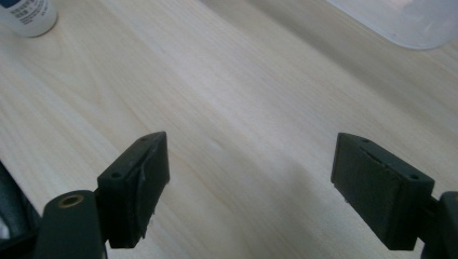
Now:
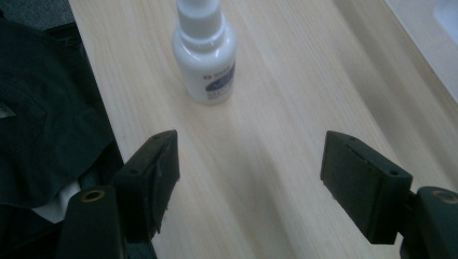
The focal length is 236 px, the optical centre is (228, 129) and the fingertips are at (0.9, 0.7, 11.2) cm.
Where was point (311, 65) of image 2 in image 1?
out of view
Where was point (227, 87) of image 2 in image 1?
[35, 4]
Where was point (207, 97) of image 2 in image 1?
[21, 21]
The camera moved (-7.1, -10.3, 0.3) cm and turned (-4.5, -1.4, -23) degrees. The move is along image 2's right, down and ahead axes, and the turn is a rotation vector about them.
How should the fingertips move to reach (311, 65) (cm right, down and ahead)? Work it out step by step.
In image 1: out of view, so can't triangulate
Depth ~ 16.1 cm
Right of the camera = (x - centre x) * depth / focal length = (311 - 228) * 16.1 / 236 = 5.7 cm
Down from the camera = (y - centre y) * depth / focal length = (65 - 129) * 16.1 / 236 = -4.4 cm
Offset = (right, down, depth) - fingertips = (5.7, -4.4, 16.1) - (0.9, 0.7, 11.2) = (4.8, -5.1, 4.9) cm
If I closed now, would that point be between the fingertips? no
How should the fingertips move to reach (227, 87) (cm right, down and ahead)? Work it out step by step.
In image 1: (35, 4)
Lens distortion: small
Without the rotation = (35, 4) rotated by (4.5, 1.4, 23) degrees = (103, -87)
Parallax in y = -87 - 87 = -174 px
Pixels from centre = -87 - 129 = -216 px
Depth = (focal length * move down - pixels from centre * move ahead) / parallax = (236 * (-10.3) - (-216) * 0.3) / (-174) = (-2430.8 - (-64.8)) / (-174) = -2366 / (-174) = 13.6 cm
Right of the camera = (x - centre x) * depth / focal length = (227 - 228) * 13.6 / 236 = -0.1 cm
Down from the camera = (y - centre y) * depth / focal length = (87 - 129) * 13.6 / 236 = -2.4 cm
Offset = (right, down, depth) - fingertips = (-0.1, -2.4, 13.6) - (0.9, 0.7, 11.2) = (-1.0, -3.1, 2.4) cm
If I closed now, would that point be between the fingertips? no
